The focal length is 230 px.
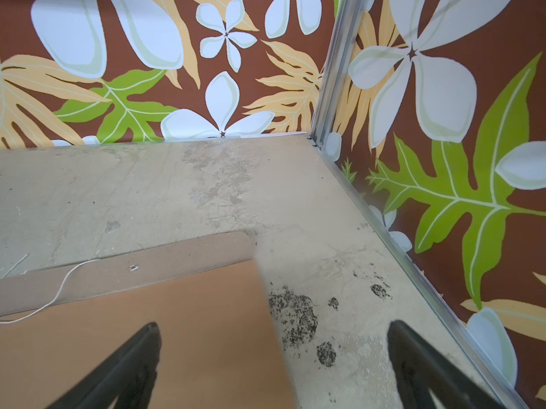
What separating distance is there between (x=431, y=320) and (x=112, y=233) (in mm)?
375

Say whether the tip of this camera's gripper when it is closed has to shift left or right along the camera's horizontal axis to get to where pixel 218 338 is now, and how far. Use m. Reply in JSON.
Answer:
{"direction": "left", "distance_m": 0.051}

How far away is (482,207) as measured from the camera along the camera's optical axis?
0.251 meters

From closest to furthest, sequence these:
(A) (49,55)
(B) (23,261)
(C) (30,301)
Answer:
1. (C) (30,301)
2. (B) (23,261)
3. (A) (49,55)

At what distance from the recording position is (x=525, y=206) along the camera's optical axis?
0.712 ft

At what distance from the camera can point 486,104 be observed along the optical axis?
0.765ft

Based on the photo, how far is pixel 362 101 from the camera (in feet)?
1.326

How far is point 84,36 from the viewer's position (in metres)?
0.327

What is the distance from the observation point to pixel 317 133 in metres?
0.507

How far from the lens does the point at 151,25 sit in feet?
1.114

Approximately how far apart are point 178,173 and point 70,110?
8.23 inches

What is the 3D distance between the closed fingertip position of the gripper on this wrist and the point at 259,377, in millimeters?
134

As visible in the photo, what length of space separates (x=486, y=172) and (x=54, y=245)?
47.6 cm

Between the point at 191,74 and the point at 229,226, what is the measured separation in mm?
264

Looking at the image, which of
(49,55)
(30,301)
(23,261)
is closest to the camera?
(30,301)

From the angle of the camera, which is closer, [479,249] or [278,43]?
[479,249]

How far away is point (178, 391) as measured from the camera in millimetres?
184

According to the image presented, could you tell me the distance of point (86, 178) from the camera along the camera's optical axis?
1.099ft

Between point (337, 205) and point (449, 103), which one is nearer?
point (449, 103)

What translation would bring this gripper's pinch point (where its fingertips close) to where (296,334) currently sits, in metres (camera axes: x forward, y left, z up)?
(0.129, -0.022, -0.068)

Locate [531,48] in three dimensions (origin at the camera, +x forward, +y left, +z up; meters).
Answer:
(0.199, -0.225, 0.127)

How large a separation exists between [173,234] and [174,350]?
4.97 inches

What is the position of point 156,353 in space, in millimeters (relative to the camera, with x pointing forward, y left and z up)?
(92, 47, -56)

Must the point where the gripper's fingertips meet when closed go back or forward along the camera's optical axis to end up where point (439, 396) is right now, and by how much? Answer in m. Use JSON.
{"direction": "back", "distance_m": 0.028}

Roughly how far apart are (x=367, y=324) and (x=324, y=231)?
11.7cm

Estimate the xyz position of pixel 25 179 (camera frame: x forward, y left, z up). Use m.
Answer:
(0.320, 0.345, 0.032)

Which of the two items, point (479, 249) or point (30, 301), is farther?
point (479, 249)
